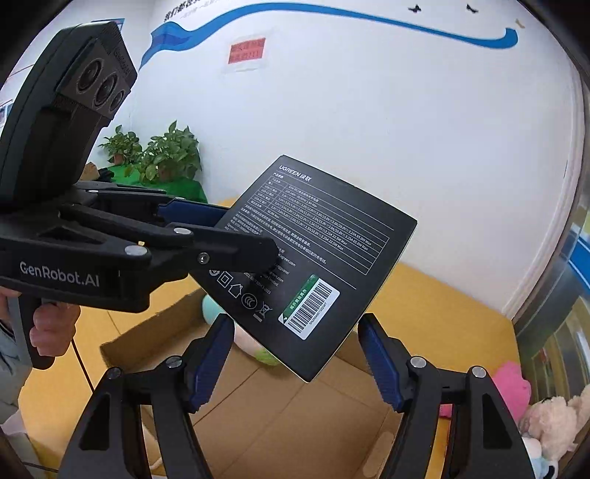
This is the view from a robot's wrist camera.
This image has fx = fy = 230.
**Need to know if the box seen at (316,258) is further from the camera than the open cardboard carton seen at (332,423). Write 1 for yes and 0 for no.**
0

**Find the distance between the spot at pixel (241,119) and the camera. Reply in plain English.**
The range from the camera to the spot at pixel (241,119) is 95.1 centimetres.

**When you look at this picture and think about how far things are from the camera, which would you say is nearer, the spot at pixel (158,311) or the spot at pixel (142,282)? Reply in plain English.**
Looking at the spot at pixel (158,311) and the spot at pixel (142,282), the camera sits closer to the spot at pixel (142,282).

**Tell me the distance from the camera to the spot at pixel (440,225). Reply in plain English.**
The spot at pixel (440,225) has a depth from the camera of 62.9 centimetres.

